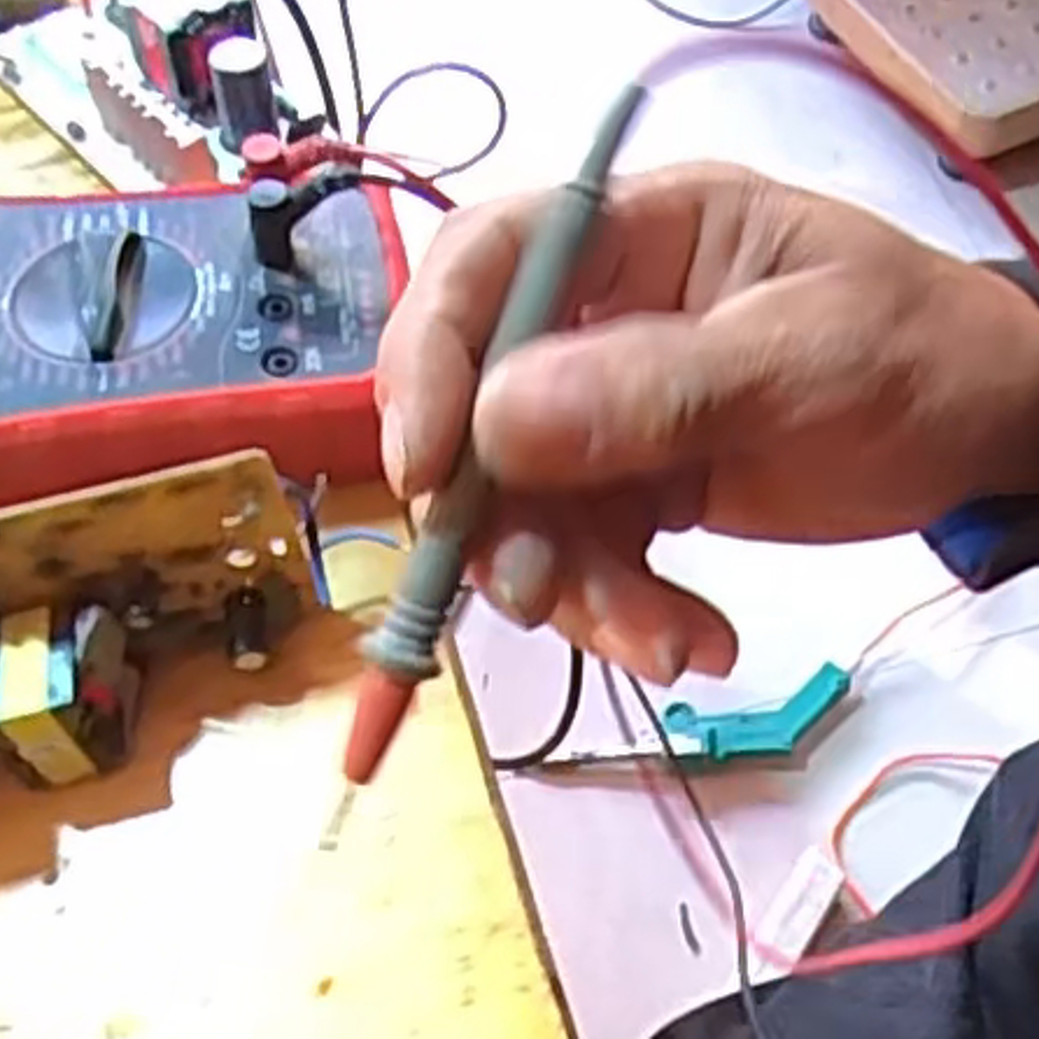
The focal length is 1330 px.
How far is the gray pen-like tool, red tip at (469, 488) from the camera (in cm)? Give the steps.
Opposite edges: (614, 99), (364, 784)
Real size ≈ 12.2 cm
Apparent size = sqrt((614 - 364)^2 + (784 - 99)^2) = 729 px
Distance = focal length * real size / apparent size = 1330 * 12.2 / 729 = 22.3 cm
